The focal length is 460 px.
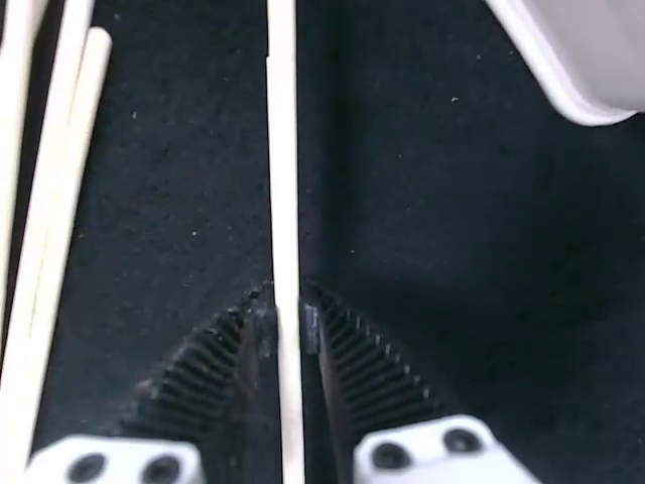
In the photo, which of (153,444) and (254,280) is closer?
(153,444)

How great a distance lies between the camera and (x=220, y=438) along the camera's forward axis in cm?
8.2

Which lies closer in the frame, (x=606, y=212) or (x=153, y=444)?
(x=153, y=444)

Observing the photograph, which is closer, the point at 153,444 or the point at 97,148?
the point at 153,444

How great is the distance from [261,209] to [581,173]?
0.319ft

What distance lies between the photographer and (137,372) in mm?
146

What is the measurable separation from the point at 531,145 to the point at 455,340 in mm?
66

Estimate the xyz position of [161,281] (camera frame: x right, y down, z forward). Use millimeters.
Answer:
(-47, 14, 139)

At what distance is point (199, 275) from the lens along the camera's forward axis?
140 millimetres

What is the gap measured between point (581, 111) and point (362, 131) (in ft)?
0.209

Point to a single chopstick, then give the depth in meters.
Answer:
[283,182], 0.133 meters

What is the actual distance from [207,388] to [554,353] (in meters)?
0.121

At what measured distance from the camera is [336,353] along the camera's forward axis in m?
0.106

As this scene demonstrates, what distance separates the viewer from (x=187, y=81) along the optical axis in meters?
0.125

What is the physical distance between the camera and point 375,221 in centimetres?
13.9

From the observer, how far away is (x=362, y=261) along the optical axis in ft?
0.466

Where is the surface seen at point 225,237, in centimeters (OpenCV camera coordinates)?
(-2.7, 0.1, 13.7)

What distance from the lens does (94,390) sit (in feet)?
0.482
